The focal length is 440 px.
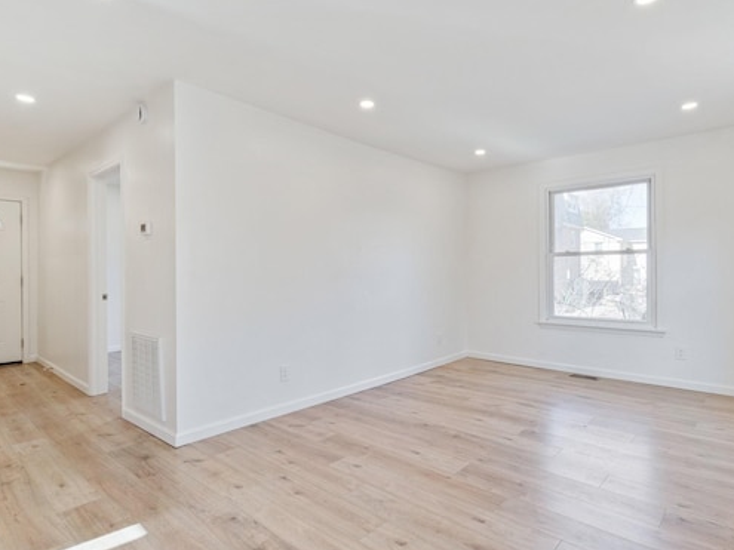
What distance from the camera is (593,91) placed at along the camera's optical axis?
10.3 feet

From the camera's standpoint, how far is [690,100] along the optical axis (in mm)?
3297

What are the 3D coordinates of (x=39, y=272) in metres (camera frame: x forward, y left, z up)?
(5.94, 4.26, 0.05)

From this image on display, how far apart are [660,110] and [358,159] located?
2693 mm

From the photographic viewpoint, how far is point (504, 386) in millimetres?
4480

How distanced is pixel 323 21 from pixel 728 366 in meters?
4.54

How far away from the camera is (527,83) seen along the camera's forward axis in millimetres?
3047

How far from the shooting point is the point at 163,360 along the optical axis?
3.23 m

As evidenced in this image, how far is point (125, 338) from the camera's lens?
3.70m

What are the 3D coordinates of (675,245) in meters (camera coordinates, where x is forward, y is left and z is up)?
(4.26, -3.08, 0.30)

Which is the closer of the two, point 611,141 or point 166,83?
point 166,83

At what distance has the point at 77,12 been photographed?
2.25 m

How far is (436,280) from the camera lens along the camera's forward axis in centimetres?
544

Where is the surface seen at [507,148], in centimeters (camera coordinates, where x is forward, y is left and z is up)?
(470, -154, 138)

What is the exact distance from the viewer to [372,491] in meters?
2.44

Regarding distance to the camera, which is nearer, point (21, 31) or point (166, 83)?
point (21, 31)

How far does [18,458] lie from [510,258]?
4951 mm

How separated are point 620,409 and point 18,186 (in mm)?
7348

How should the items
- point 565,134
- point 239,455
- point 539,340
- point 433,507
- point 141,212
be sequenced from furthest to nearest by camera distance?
point 539,340
point 565,134
point 141,212
point 239,455
point 433,507

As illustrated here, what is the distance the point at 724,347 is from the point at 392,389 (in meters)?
3.17

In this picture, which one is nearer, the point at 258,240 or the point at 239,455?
the point at 239,455

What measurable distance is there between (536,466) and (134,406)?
302cm

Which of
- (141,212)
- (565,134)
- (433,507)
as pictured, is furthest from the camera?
(565,134)
